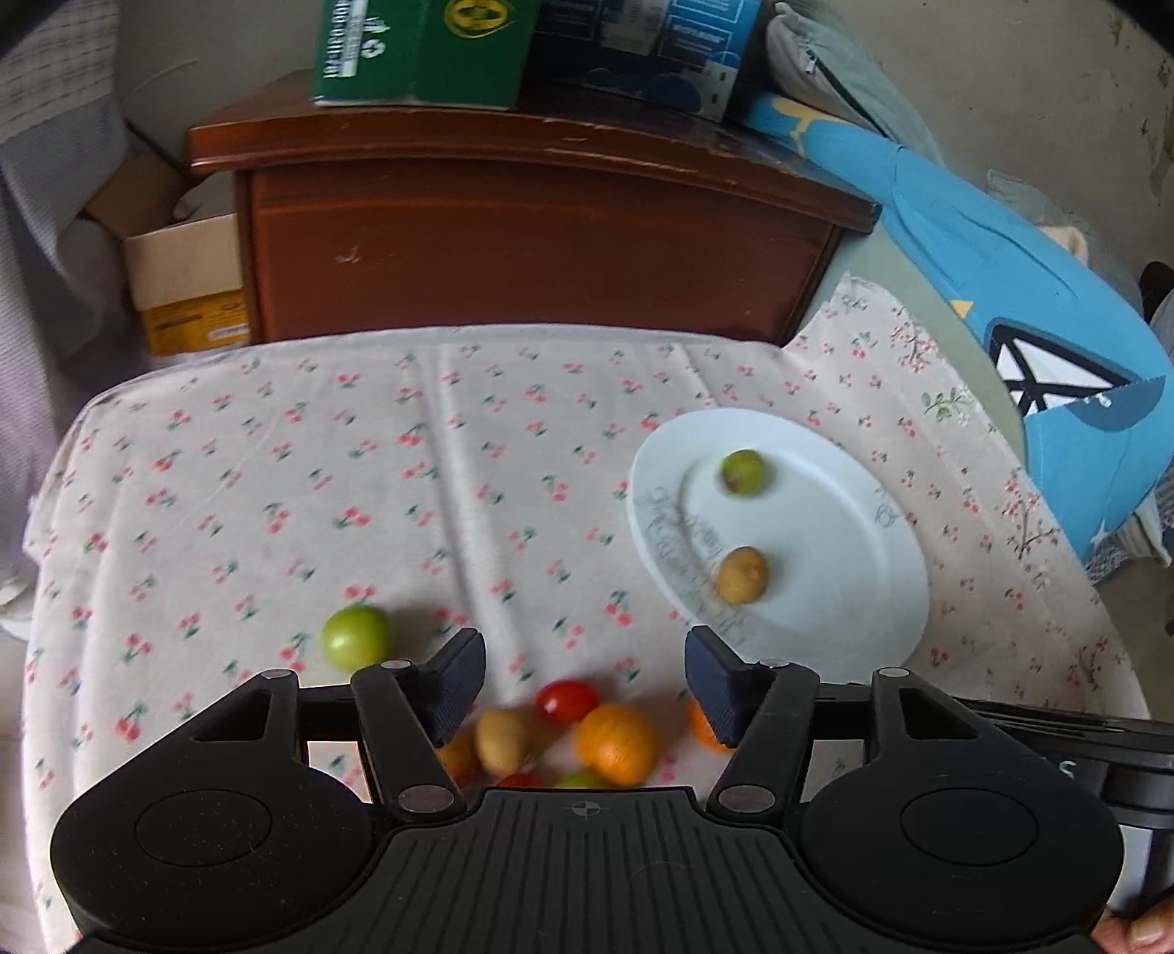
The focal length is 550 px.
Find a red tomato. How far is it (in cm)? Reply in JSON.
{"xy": [566, 699], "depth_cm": 21.0}
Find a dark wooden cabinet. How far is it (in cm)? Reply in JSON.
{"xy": [529, 235], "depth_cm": 32.5}
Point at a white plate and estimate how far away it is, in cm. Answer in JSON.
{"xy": [881, 588], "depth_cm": 30.2}
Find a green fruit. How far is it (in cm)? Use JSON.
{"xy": [743, 474], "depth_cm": 32.4}
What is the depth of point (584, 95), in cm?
38.1
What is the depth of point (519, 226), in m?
0.318
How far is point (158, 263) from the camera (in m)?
0.323
